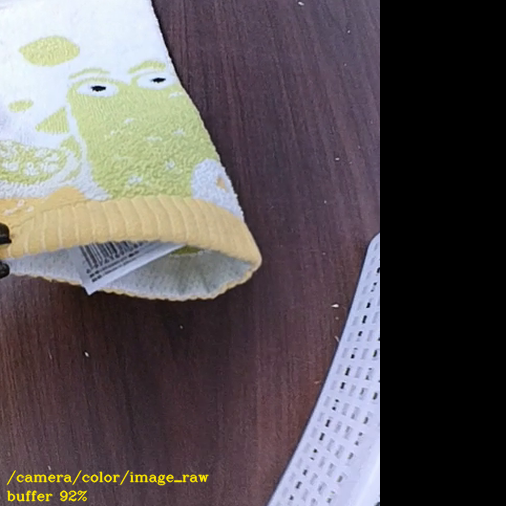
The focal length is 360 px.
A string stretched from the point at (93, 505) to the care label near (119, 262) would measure 157 mm.
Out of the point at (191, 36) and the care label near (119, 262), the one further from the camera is the point at (191, 36).
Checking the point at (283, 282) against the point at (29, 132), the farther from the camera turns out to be the point at (283, 282).
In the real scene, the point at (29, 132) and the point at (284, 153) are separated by 164 mm, point to point.
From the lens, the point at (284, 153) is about 229 mm away.
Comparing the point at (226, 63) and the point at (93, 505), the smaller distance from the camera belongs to the point at (93, 505).
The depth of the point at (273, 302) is 214 mm.
